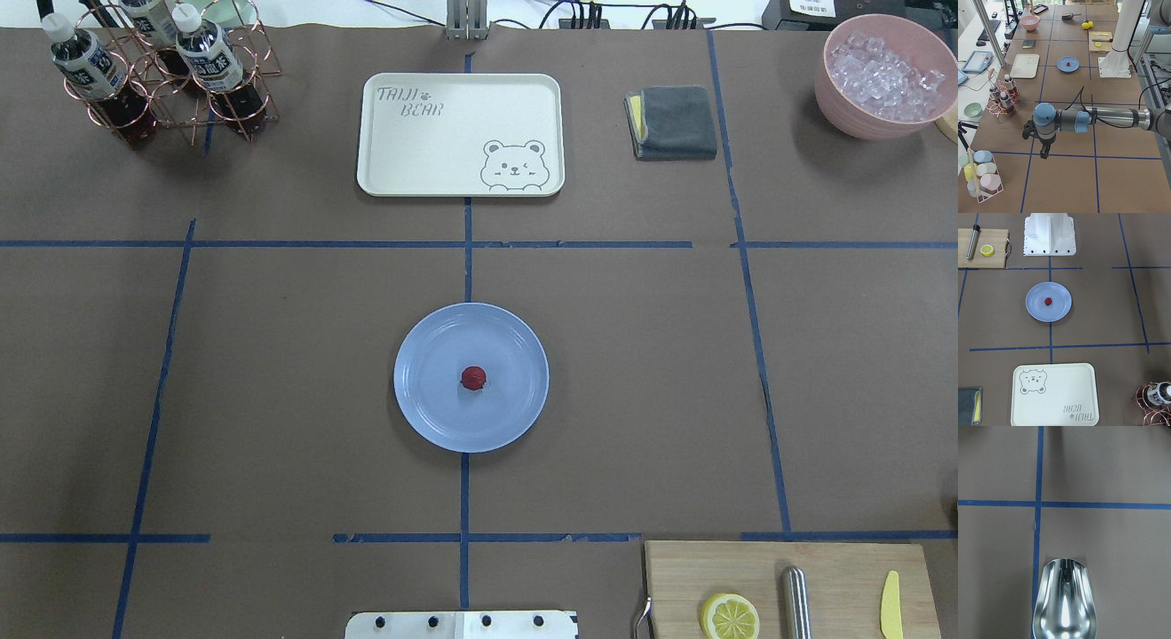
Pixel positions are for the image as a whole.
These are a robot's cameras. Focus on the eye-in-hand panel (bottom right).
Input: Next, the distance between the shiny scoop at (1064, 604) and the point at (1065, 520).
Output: roughly 13.8 centimeters
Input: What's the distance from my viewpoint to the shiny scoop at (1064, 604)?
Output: The camera is 32.8 centimeters from the shiny scoop at (1064, 604).
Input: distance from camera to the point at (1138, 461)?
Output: The camera is 36.6 centimeters from the point at (1138, 461).
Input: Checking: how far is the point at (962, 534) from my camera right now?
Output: The point at (962, 534) sits about 35.2 centimeters away.
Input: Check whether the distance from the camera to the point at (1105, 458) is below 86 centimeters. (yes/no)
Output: Yes
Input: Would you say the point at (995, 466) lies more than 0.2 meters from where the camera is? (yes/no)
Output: Yes
